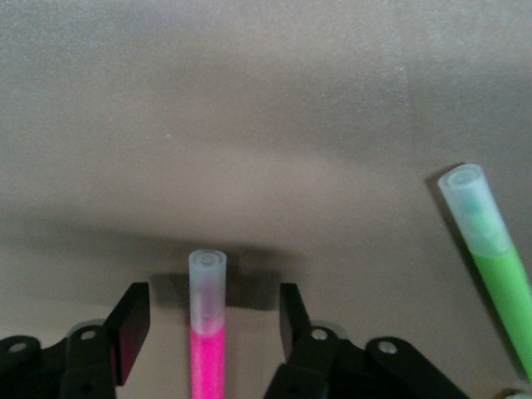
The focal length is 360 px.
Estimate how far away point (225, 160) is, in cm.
13.9
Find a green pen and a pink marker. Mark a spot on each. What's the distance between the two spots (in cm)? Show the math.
Green pen: at (464, 186), depth ≈ 13.3 cm
Pink marker: at (206, 263), depth ≈ 15.1 cm
Gap across the image ≈ 10.3 cm
Depth gap = 15.1 - 13.3 = 1.8 cm
Distance = √(gap across the image² + depth gap²) = √(10.3² + 1.8²) = 10.5 cm
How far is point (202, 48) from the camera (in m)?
0.124
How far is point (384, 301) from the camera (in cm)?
16.1
